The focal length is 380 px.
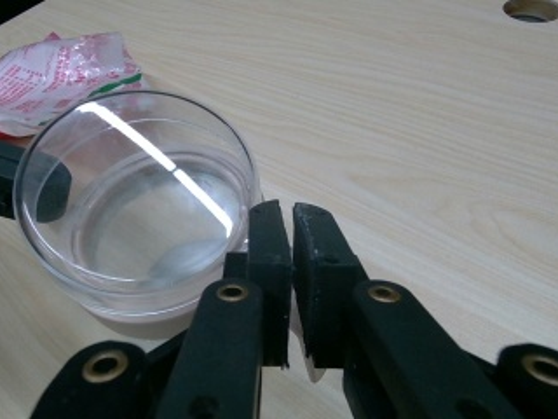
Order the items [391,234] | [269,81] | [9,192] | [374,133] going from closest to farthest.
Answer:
[9,192]
[391,234]
[374,133]
[269,81]

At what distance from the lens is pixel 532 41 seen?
344mm

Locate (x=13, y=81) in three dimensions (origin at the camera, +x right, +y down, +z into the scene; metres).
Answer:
(-0.219, -0.106, 0.296)

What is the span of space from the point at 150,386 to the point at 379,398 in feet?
0.121

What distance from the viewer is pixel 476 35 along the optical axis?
35.6 centimetres

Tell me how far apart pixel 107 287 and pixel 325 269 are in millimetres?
69

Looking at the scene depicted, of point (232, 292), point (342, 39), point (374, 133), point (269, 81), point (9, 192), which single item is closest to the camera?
point (232, 292)

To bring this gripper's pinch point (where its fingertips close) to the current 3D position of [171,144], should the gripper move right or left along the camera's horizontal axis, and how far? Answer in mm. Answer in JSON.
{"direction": "left", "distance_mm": 40}

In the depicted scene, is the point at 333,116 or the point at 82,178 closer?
the point at 82,178

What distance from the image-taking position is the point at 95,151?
13.3cm

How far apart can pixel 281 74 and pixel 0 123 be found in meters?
0.237

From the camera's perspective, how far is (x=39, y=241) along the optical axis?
114 millimetres

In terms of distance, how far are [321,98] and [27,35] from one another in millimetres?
379

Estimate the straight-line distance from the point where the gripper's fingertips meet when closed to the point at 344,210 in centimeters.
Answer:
14.3

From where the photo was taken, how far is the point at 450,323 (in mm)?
203

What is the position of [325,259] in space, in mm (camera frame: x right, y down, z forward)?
(9, 10, 76)

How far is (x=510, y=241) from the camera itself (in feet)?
0.752

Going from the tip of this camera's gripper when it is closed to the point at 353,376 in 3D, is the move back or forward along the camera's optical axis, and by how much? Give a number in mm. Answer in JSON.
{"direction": "back", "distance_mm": 40}

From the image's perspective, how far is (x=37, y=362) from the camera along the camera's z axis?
20.3 cm

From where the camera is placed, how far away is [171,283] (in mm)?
105

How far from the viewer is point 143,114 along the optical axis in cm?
12.9

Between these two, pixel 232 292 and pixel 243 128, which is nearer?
pixel 232 292

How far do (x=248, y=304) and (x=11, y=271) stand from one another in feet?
0.806

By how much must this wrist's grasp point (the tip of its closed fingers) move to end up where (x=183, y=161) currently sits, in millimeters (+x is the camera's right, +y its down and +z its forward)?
(-36, -24, 24)

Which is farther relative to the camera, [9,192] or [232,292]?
[9,192]

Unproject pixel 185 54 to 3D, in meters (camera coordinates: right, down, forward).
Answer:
(-0.095, -0.156, 0.377)

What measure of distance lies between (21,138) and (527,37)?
1.489 ft
